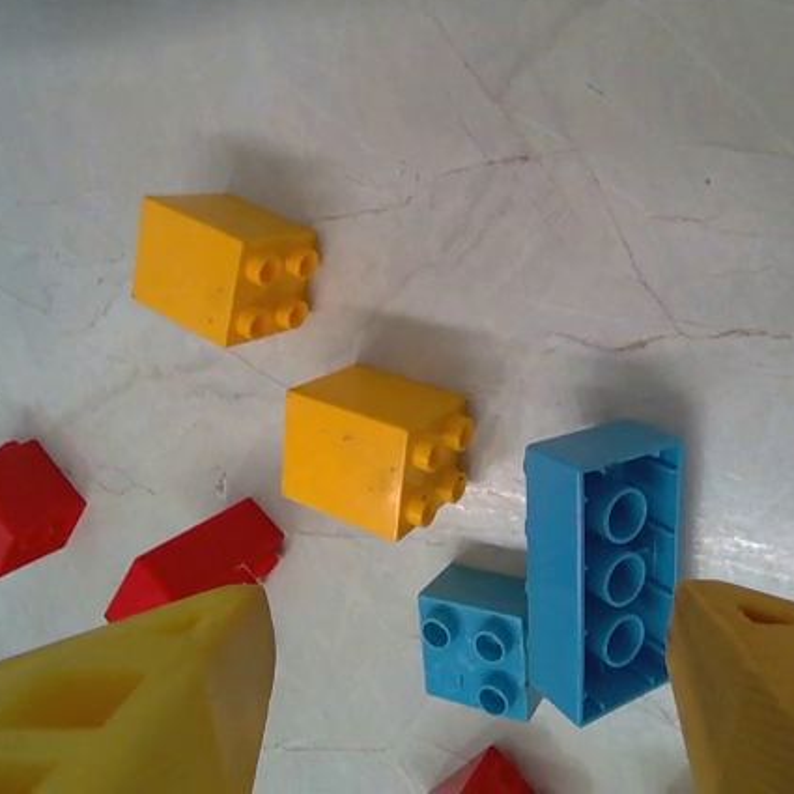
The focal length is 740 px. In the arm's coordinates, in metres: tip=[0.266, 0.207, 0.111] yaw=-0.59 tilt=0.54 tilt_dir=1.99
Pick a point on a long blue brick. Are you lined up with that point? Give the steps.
Long blue brick: pixel (606, 572)
Going straight down, the gripper lands at: (632, 445)
Gap right in the picture ~ -0.003 m
Gap up in the picture ~ -0.027 m
Picture right, in the arm's axes = (cos(yaw), sin(yaw)) = (cos(-0.59), sin(-0.59)) = (0.831, -0.556)
Picture up, in the arm's axes = (-sin(yaw), cos(yaw)) = (0.556, 0.831)
Move = gap right * picture right + gap up * picture up = -0.003 * (0.831, -0.556) + (-0.027) * (0.556, 0.831) = (-0.018, -0.021) m
New position = tip + move = (0.266, 0.207) + (-0.018, -0.021) = (0.248, 0.186) m
Length of the move = sqrt((-0.018)**2 + (-0.021)**2) = 0.028 m
Lined up (within 0.02 m)? 0.028 >= 0.02, so no
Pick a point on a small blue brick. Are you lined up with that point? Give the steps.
Small blue brick: pixel (479, 639)
Going straight down, the gripper lands at: (632, 445)
Gap right in the picture ~ -0.040 m
Gap up in the picture ~ -0.059 m
Picture right, in the arm's axes = (cos(yaw), sin(yaw)) = (cos(-0.59), sin(-0.59)) = (0.831, -0.556)
Picture up, in the arm's axes = (-sin(yaw), cos(yaw)) = (0.556, 0.831)
Move = gap right * picture right + gap up * picture up = -0.040 * (0.831, -0.556) + (-0.059) * (0.556, 0.831) = (-0.066, -0.027) m
New position = tip + move = (0.266, 0.207) + (-0.066, -0.027) = (0.200, 0.180) m
Length of the move = sqrt((-0.066)**2 + (-0.027)**2) = 0.071 m
Lined up (within 0.02 m)? 0.071 >= 0.02, so no
